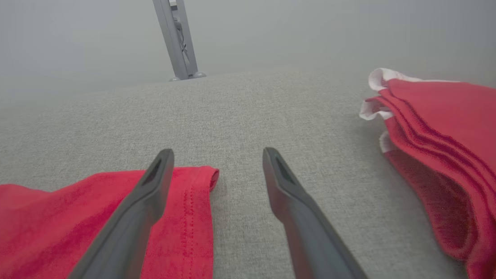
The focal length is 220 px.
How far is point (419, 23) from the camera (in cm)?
53.1
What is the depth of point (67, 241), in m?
0.136
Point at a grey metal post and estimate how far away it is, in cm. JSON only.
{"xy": [168, 18], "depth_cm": 55.1}
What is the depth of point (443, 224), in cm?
12.3
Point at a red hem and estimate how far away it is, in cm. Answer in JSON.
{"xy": [194, 207], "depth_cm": 13.9}
